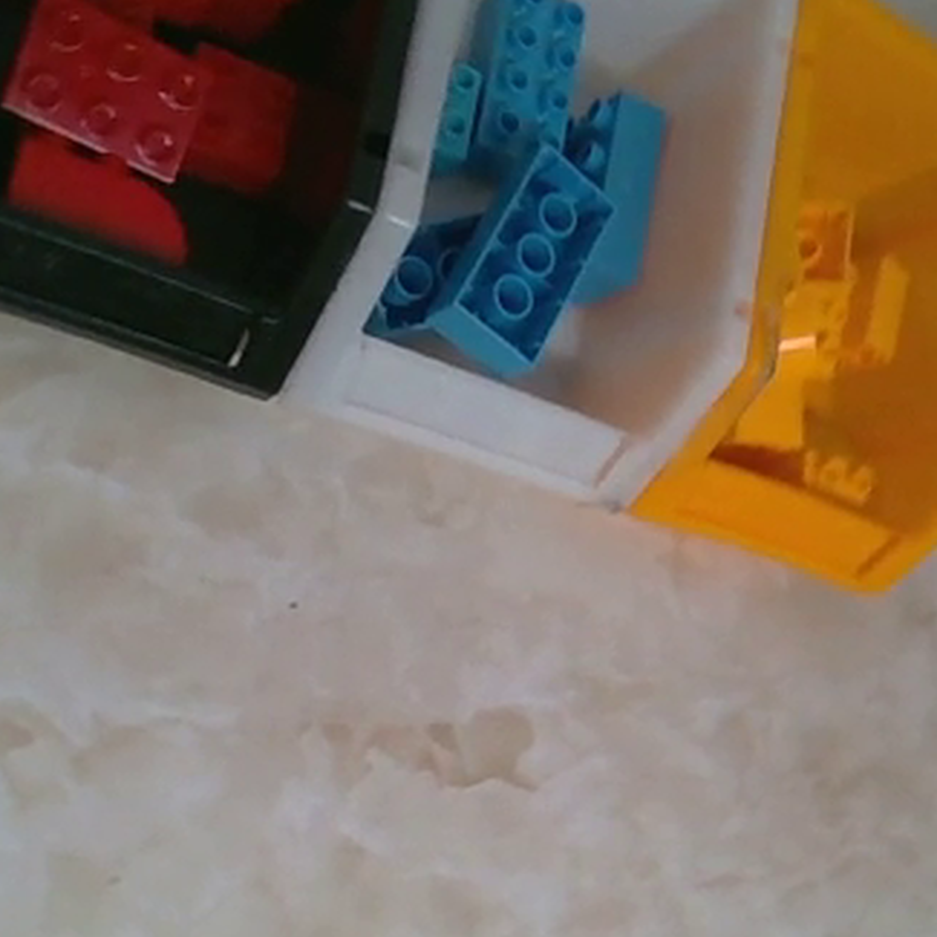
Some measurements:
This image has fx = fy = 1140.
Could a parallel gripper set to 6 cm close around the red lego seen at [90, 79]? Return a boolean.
true

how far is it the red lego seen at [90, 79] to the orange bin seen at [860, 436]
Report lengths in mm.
roughly 297 mm

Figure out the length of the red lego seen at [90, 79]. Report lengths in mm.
roughly 46 mm

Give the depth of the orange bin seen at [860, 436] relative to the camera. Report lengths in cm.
roughly 43.0 cm

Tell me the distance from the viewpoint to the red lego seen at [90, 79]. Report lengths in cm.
roughly 29.0 cm

